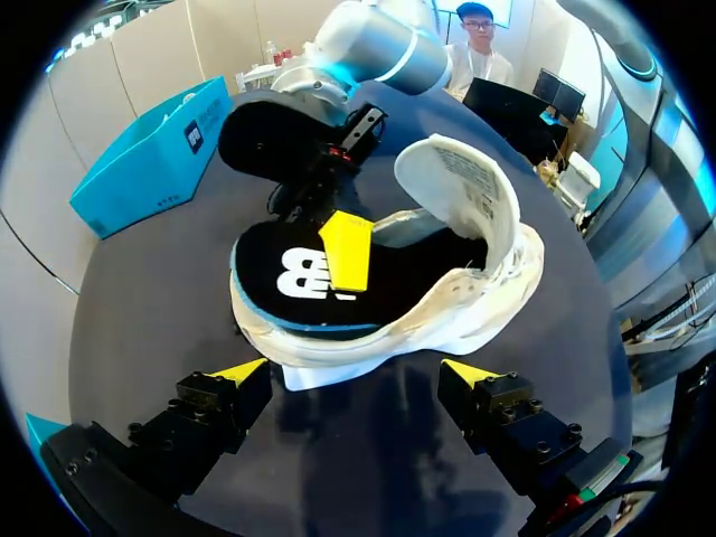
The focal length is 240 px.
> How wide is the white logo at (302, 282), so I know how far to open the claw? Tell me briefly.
Edge to edge, the white logo at (302, 282) spans 0.021 m.
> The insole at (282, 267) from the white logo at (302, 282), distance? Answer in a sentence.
In the real scene, the insole at (282, 267) and the white logo at (302, 282) are separated by 0.012 m, point to point.
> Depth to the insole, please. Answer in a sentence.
In this image, the depth of the insole is roughly 0.107 m.
